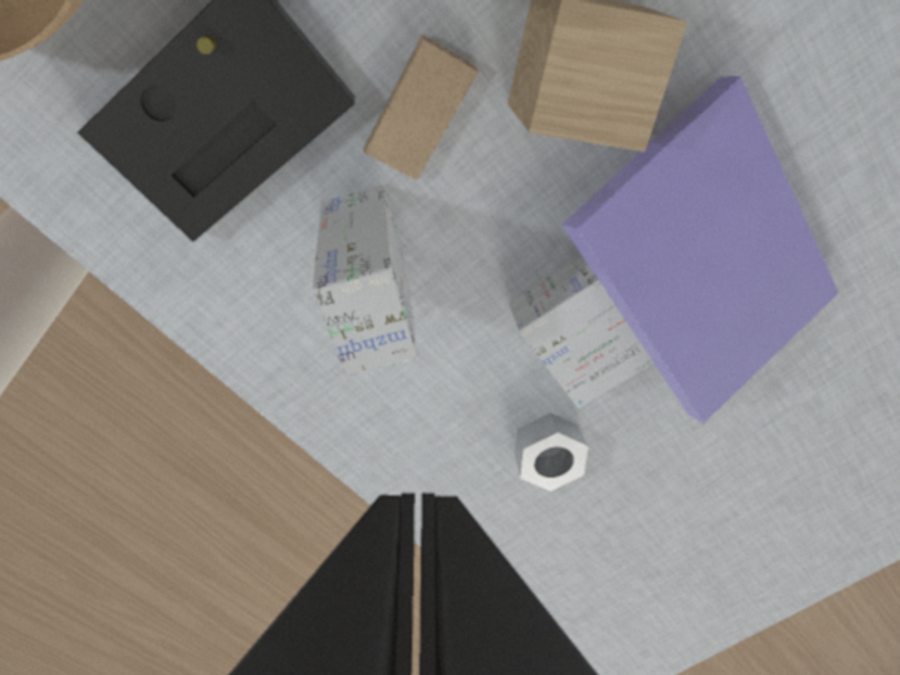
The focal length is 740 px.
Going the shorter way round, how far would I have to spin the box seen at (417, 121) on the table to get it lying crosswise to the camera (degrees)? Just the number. 60
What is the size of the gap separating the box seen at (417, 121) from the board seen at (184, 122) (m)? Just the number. 0.014
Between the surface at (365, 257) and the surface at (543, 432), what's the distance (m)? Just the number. 0.189
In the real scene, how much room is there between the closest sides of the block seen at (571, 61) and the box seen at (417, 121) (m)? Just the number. 0.018
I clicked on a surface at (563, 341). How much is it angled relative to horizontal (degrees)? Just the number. 0
